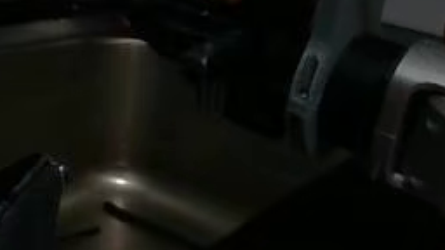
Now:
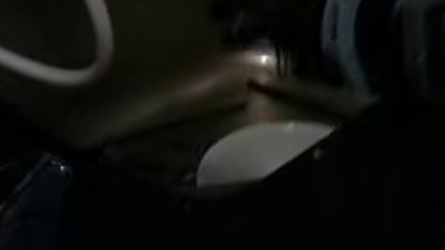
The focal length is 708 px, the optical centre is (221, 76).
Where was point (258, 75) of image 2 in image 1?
[115, 198]
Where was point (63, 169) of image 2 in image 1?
on the gripper
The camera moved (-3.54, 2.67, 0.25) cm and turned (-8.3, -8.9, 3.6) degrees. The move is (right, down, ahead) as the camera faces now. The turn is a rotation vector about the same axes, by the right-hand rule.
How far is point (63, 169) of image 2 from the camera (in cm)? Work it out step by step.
Same point in image 1: it moves with the camera, so can't triangulate
Depth ≈ 10.3 cm
